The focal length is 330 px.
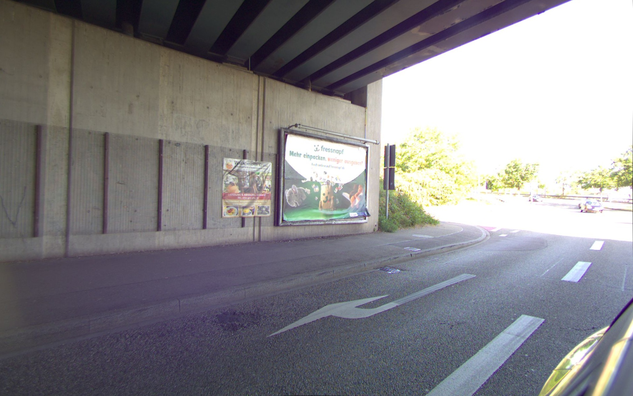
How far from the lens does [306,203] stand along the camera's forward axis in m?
10.0

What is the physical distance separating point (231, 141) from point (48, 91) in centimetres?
373

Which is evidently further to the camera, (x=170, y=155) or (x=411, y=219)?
(x=411, y=219)

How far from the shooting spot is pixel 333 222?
1091cm

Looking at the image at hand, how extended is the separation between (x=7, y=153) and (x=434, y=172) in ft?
164

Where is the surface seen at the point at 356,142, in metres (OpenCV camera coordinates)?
(1.54, -1.73, 11.40)

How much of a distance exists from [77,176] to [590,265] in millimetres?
11215

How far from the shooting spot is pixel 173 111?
7.60 metres

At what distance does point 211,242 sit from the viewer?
26.9ft

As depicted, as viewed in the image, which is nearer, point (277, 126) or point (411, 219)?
point (277, 126)

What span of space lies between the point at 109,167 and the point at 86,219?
3.55 feet

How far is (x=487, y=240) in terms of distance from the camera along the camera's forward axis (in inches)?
490

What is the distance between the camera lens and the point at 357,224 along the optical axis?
11644mm

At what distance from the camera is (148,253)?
22.5 feet

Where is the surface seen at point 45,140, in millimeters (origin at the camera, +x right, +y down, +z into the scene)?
(-4977, -956, 6091)

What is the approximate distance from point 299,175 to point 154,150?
13.3ft

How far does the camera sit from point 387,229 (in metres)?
12.5

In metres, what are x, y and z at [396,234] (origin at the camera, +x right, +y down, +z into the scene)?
(2.98, 1.36, 11.55)

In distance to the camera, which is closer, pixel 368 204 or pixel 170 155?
pixel 170 155

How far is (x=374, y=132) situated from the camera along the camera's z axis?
12233mm

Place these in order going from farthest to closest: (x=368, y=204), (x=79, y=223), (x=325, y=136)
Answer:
1. (x=368, y=204)
2. (x=325, y=136)
3. (x=79, y=223)

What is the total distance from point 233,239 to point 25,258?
412 centimetres

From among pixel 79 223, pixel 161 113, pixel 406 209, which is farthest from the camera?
pixel 406 209
